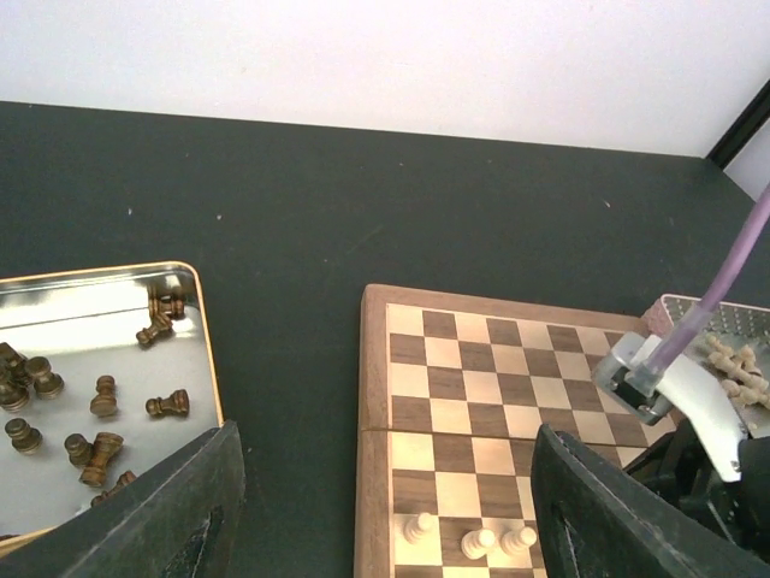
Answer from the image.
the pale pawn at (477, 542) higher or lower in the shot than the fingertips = Lower.
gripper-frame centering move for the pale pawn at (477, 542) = Right by 5.3 centimetres, down by 19.0 centimetres.
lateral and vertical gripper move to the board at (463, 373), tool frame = Right by 5.9 centimetres, down by 15.8 centimetres.
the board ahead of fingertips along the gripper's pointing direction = 25.3 centimetres.
